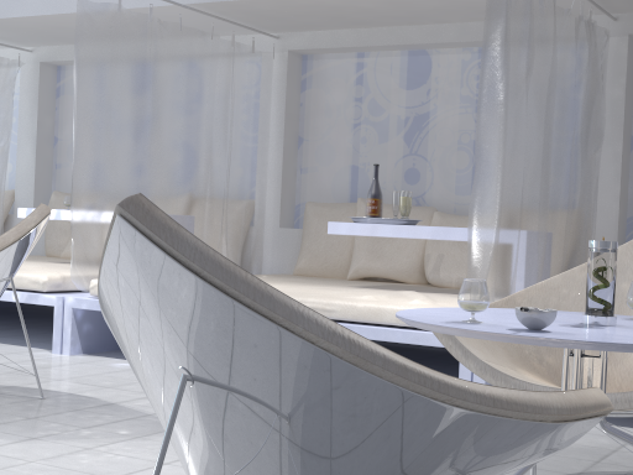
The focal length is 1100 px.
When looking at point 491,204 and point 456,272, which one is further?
point 456,272

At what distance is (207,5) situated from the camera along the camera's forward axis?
21.3ft

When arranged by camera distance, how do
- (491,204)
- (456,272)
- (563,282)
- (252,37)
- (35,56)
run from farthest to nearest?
(35,56), (252,37), (456,272), (491,204), (563,282)

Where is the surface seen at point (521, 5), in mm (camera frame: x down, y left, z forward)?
(-1003, -883, 4806)

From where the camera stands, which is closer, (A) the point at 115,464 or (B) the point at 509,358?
(A) the point at 115,464

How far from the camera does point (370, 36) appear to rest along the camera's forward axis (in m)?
7.01

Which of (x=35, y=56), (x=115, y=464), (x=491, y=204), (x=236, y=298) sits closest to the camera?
(x=236, y=298)

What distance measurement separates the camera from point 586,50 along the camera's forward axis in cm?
570

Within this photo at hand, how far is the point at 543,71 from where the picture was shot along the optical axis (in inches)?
201

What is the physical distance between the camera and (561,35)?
17.9ft

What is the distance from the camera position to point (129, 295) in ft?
5.87

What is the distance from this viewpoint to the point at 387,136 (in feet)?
23.5

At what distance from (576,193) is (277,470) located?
429 cm

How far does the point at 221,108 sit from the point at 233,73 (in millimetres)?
235

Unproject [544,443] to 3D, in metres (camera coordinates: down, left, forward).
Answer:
(0.34, -0.37, 1.82)

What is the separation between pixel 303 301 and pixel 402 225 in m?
0.86

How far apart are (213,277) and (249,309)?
0.24 ft

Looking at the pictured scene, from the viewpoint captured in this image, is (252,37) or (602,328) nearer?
(602,328)

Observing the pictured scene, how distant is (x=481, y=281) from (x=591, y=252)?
0.30 metres

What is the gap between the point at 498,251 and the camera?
4.78 metres

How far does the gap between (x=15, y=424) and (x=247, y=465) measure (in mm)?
2079

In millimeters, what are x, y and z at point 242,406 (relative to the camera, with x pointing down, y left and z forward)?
(268, 117, 1733)

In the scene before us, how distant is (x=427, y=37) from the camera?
22.4ft
